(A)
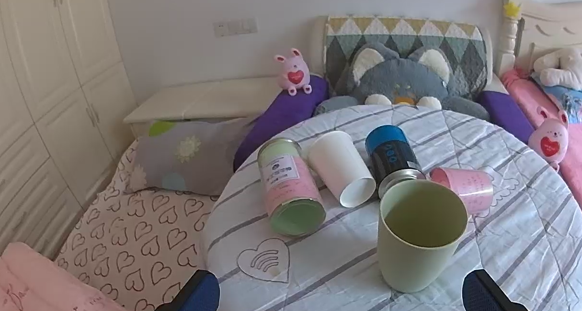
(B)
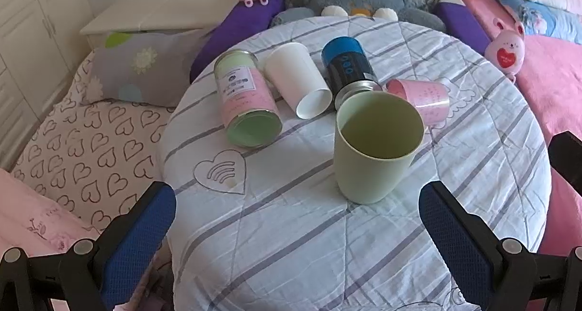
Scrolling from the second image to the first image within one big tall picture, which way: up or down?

up

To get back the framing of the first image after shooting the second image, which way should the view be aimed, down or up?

up

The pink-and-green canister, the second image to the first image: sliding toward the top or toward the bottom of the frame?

toward the bottom

